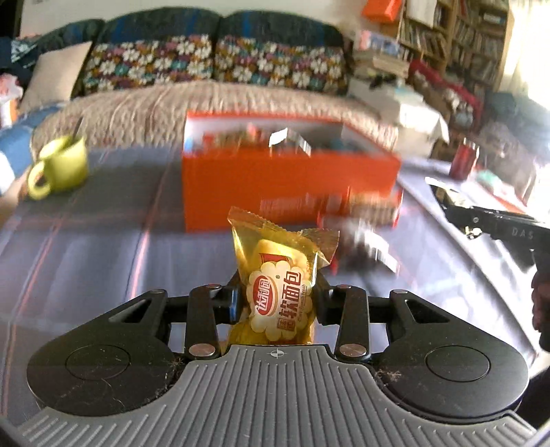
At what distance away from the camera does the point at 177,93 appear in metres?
0.898

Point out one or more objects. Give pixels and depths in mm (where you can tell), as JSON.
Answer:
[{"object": "yellow soft-bread packet", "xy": [279, 275], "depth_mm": 114}, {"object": "open orange box", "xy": [285, 186], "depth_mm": 292}, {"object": "green mug", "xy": [62, 165]}, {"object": "red can", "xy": [463, 160], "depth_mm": 581}]

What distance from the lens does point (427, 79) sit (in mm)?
1315

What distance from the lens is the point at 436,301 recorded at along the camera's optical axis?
26.1cm

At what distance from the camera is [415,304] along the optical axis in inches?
3.34

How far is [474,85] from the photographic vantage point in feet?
5.503

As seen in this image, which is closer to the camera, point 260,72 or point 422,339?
point 422,339

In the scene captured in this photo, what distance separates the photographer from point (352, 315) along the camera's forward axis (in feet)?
0.261

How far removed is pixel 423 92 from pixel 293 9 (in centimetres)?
104.8

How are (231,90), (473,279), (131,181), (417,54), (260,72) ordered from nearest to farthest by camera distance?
(473,279)
(131,181)
(231,90)
(260,72)
(417,54)

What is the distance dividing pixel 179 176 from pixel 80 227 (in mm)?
184

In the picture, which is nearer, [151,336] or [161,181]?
[151,336]

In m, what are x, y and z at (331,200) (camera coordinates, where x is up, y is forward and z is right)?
(0.019, 0.326, 0.064)

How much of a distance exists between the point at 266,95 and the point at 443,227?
88.8 cm

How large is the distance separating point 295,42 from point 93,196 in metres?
1.438

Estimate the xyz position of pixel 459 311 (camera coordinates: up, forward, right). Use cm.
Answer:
(-12.0, 24.9, 22.5)

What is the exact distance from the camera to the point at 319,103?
1.018 m

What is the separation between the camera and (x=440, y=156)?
4.844ft
